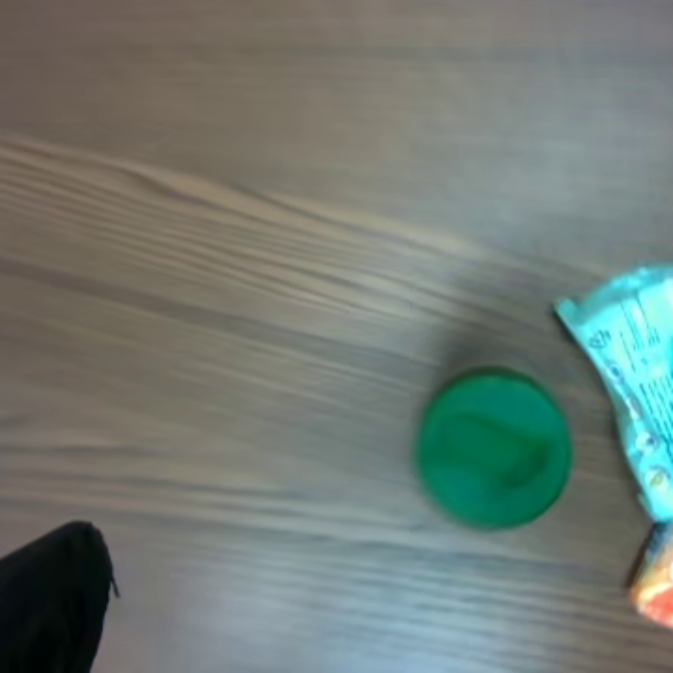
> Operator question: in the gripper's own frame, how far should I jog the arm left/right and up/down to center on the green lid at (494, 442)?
3.7 cm right / 7.5 cm down
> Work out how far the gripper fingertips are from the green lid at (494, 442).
~16.4 cm
